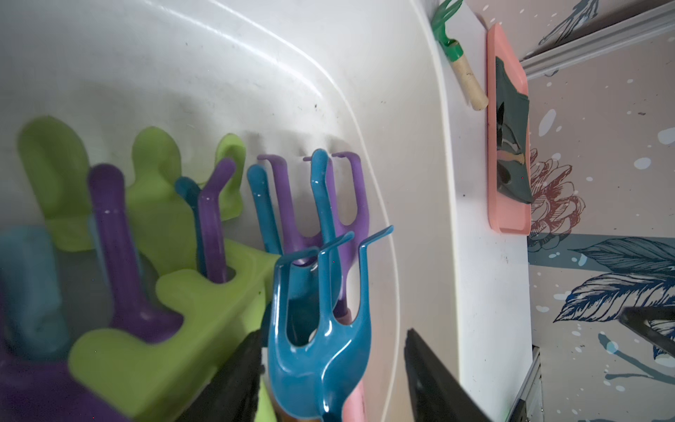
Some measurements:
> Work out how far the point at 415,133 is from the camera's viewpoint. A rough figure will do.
6in
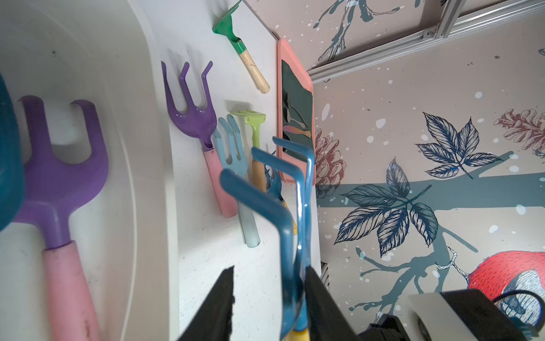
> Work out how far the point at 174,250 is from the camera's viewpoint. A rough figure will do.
6in
